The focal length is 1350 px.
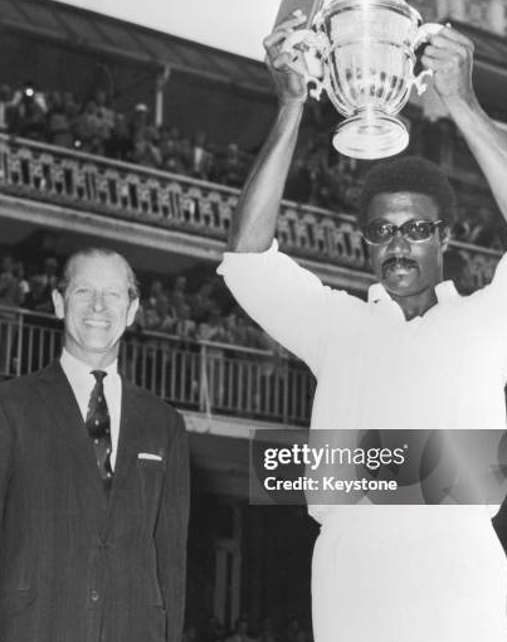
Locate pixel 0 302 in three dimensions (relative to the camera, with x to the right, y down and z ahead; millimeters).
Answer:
(-1739, -125, 9293)

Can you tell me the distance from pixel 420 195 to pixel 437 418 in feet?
1.57

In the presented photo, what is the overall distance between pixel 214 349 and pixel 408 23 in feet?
24.1

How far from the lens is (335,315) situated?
9.41 feet

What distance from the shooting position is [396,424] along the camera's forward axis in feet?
8.91

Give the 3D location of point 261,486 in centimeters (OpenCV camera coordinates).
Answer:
(2, 40, 329)

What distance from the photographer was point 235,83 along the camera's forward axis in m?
12.8

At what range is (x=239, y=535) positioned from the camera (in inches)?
427

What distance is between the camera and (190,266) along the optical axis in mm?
12253

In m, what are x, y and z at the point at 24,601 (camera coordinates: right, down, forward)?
(-0.46, 0.57, 2.72)

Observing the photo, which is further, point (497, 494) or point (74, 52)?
point (74, 52)

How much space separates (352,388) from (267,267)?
1.04ft

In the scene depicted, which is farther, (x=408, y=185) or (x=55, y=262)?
(x=55, y=262)

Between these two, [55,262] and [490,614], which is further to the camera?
[55,262]

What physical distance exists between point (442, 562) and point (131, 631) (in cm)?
67

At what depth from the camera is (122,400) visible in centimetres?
294

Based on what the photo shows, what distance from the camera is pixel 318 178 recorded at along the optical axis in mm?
12023

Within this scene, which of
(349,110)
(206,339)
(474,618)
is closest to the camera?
(474,618)

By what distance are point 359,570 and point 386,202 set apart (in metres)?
0.77

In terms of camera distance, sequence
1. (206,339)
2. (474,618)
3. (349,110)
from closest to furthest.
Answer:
(474,618), (349,110), (206,339)

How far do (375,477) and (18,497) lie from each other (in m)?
0.74

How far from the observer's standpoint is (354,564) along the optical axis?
261 centimetres

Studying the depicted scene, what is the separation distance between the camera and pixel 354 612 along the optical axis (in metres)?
2.59
